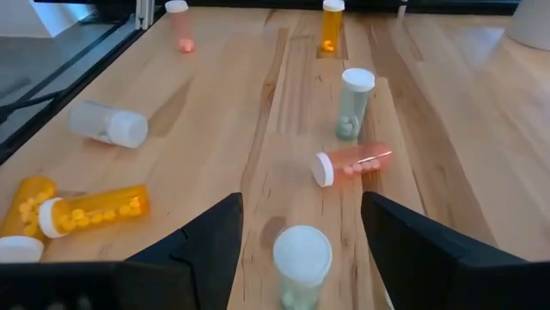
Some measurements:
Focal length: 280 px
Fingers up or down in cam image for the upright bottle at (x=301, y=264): down
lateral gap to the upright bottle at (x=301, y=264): 0.2 cm left
